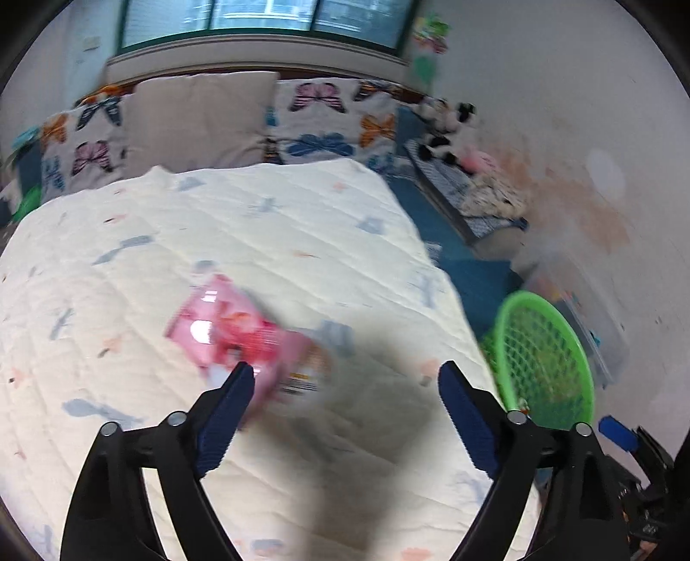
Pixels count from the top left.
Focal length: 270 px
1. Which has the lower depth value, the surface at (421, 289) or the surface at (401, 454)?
The surface at (401, 454) is closer.
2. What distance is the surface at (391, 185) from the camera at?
I'd estimate 114.2cm.
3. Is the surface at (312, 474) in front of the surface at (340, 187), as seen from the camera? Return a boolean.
true
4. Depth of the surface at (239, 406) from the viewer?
8.8cm, roughly.
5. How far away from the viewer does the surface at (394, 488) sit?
Close to 16.5cm.
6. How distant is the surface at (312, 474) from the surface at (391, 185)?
It comes to 119.0cm.
